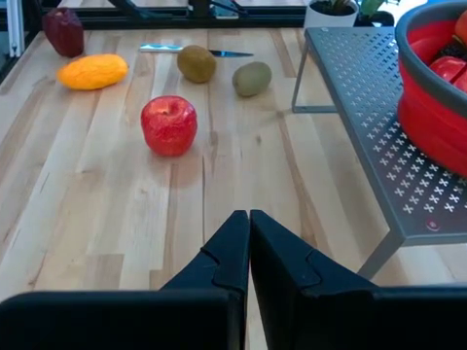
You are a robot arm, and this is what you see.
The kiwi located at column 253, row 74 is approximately 2.7 inches in width.
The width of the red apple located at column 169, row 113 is 2.8 inches.
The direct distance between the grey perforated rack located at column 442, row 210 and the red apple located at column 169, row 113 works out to 12.2 inches.
